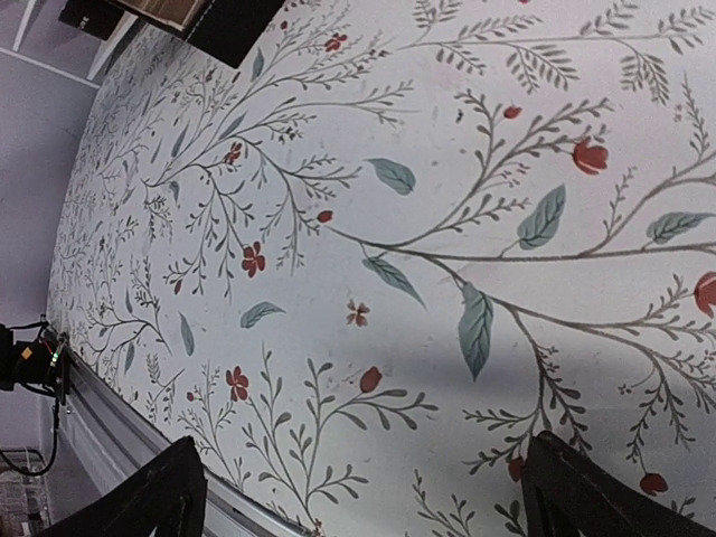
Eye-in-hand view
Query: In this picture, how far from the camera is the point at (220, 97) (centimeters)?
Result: It's 24.0 cm away.
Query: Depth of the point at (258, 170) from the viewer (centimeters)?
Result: It's about 19.5 cm away.
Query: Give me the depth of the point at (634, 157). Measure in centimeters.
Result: The point at (634, 157) sits about 9.3 cm away.
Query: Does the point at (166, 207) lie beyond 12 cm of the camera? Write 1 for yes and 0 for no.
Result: 1
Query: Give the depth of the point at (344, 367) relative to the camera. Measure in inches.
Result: That's 5.6 in.
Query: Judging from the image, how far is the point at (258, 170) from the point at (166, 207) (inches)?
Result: I'd say 4.3 in.
